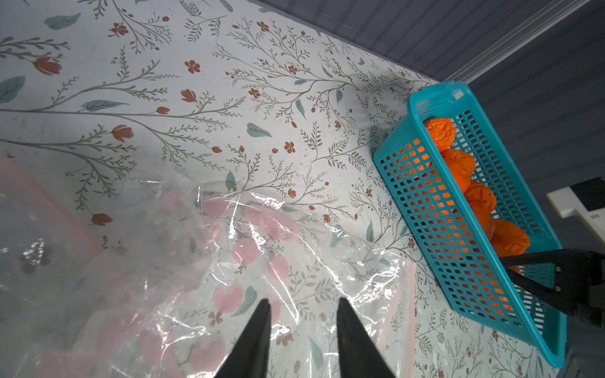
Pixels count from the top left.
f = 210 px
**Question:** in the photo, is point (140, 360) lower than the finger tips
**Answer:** yes

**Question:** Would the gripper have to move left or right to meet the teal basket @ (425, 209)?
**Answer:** right

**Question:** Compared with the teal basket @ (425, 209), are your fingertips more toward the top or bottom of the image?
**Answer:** bottom

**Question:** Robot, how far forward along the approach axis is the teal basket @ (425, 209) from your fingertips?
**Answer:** 0.198 m

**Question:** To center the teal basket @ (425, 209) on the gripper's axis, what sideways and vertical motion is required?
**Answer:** right 0.178 m and down 0.076 m

